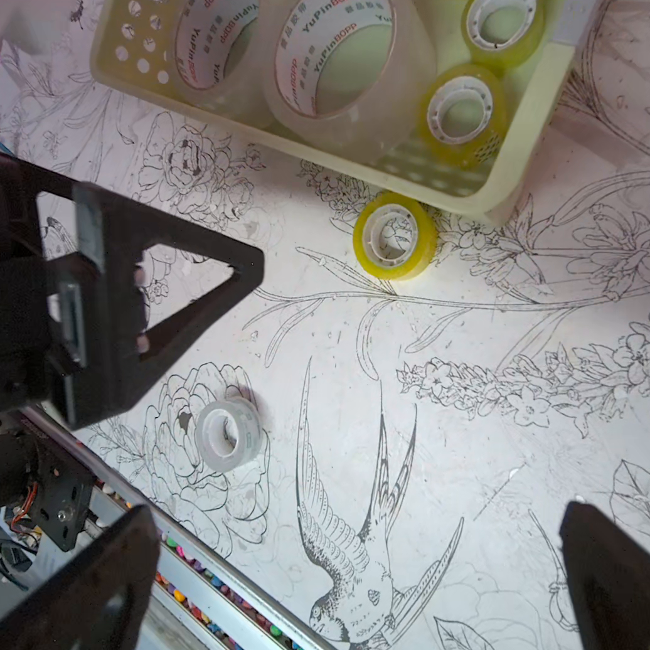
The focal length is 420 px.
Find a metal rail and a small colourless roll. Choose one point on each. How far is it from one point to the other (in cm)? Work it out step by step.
Metal rail: at (222, 605), depth ≈ 31.1 cm
Small colourless roll: at (228, 433), depth ≈ 31.7 cm
Gap in the image plane ≈ 11.6 cm
Depth gap = 31.7 - 31.1 = 0.6 cm
Straight-line distance = √(gap in the image plane² + depth gap²) = √(11.6² + 0.6²) = 11.6 cm
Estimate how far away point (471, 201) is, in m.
0.16
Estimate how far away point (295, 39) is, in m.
0.27
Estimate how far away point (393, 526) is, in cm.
25.7
